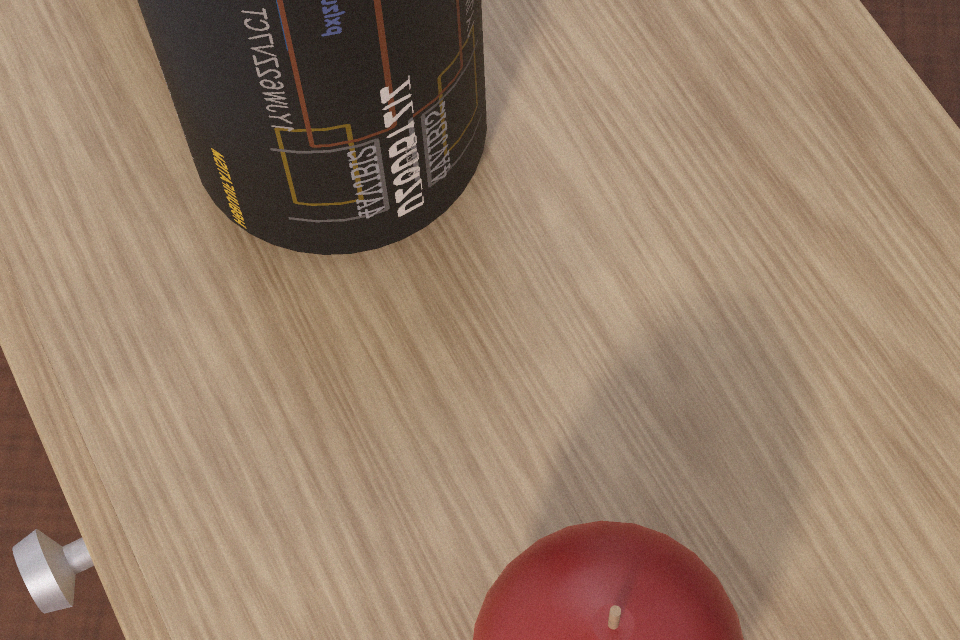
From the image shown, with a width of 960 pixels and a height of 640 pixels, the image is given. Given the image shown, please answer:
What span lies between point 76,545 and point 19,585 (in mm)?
106

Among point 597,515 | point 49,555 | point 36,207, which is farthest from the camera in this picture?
point 49,555

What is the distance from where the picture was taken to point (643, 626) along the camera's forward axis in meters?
0.365

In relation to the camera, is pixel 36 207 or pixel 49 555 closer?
pixel 36 207

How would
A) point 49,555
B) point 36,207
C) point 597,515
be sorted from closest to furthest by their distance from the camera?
point 597,515 < point 36,207 < point 49,555

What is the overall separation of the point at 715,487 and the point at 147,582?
155 millimetres

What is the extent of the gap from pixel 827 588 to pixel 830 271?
0.311ft

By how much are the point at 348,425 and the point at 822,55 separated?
187 mm

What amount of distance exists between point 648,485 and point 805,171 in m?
0.111

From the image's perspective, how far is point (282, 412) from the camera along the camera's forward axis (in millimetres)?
455

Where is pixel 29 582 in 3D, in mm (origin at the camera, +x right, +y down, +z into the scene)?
(-143, 83, 517)

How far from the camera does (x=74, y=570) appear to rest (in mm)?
528

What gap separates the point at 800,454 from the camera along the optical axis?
0.446 m

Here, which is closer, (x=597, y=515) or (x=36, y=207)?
(x=597, y=515)

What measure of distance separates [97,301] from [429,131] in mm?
114

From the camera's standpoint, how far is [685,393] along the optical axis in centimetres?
45.5

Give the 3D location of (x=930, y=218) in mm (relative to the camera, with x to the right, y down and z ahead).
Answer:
(132, -30, 477)

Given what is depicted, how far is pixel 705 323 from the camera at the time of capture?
1.522 feet

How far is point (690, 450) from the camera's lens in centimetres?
44.7

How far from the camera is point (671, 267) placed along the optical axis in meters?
0.472

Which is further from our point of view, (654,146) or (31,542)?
(31,542)

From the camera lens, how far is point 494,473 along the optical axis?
1.462ft

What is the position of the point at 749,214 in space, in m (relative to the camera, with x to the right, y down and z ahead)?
(0.079, -0.031, 0.479)
